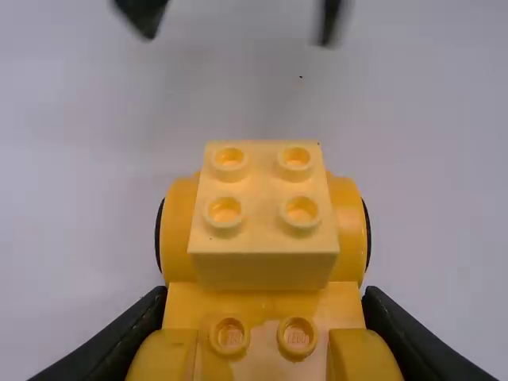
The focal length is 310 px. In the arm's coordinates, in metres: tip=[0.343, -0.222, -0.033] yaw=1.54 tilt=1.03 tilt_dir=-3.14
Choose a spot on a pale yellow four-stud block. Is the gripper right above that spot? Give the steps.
Pale yellow four-stud block: pixel (262, 266)
Spot straight below the gripper: (262, 306)
Error right in the image: about 0.001 m
Error up in the image: about 0.001 m
Image right, in the arm's axes = (cos(yaw), sin(yaw)) = (cos(1.54), sin(1.54)) = (0.031, 1.000)
Image up, in the arm's axes = (-sin(yaw), cos(yaw)) = (-1.000, 0.031)
Move = error right * image right + error up * image up = 0.001 * (0.031, 1.000) + 0.001 * (-1.000, 0.031) = (-0.001, 0.001) m
Target = tip + move = (0.343, -0.222) + (-0.001, 0.001) = (0.342, -0.221) m
Length of the move = sqrt((-0.001)^2 + 0.001^2) = 0.001 m
Lined up (within 0.02 m)? 0.001 < 0.02, so yes
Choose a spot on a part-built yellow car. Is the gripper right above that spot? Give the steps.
Part-built yellow car: pixel (262, 305)
Spot straight below the gripper: (262, 306)
Error right in the image: about 0.000 m
Error up in the image: about -0.004 m
Image right, in the arm's axes = (cos(yaw), sin(yaw)) = (cos(1.54), sin(1.54)) = (0.031, 1.000)
Image up, in the arm's axes = (-sin(yaw), cos(yaw)) = (-1.000, 0.031)
Move = error right * image right + error up * image up = 0.000 * (0.031, 1.000) + (-0.004) * (-1.000, 0.031) = (0.004, 0.000) m
Target = tip + move = (0.343, -0.222) + (0.004, 0.000) = (0.347, -0.222) m
Length of the move = sqrt(0.004^2 + 0.000^2) = 0.004 m
Lined up (within 0.02 m)? 0.004 < 0.02, so yes
